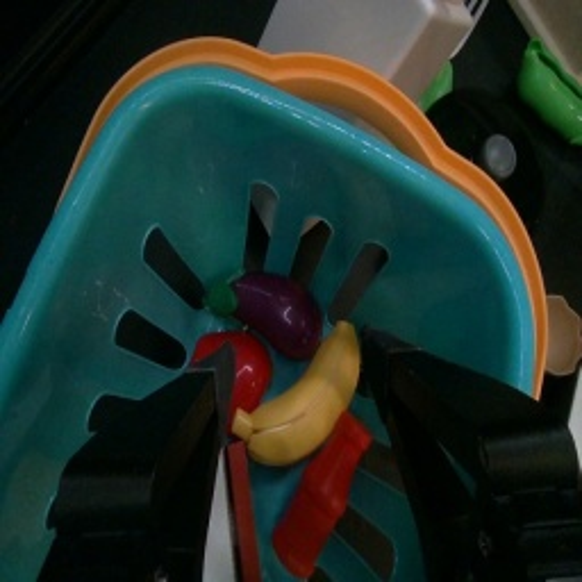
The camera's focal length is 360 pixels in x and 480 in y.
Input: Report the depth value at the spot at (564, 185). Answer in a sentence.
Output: Along the camera's viewing axis, the spot at (564, 185) is 353mm out.
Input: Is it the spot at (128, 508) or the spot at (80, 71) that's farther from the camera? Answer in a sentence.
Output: Of the spot at (128, 508) and the spot at (80, 71), the one with the larger depth is the spot at (80, 71).
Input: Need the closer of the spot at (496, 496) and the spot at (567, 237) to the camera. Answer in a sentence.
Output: Comparing the spot at (496, 496) with the spot at (567, 237), the nearer to the camera is the spot at (496, 496).
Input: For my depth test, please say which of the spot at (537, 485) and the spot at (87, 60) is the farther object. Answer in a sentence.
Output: Between the spot at (537, 485) and the spot at (87, 60), the greater distance from the camera belongs to the spot at (87, 60).
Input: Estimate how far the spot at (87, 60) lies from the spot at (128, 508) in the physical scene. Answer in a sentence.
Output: The real-world distance between the spot at (128, 508) and the spot at (87, 60) is approximately 353mm.
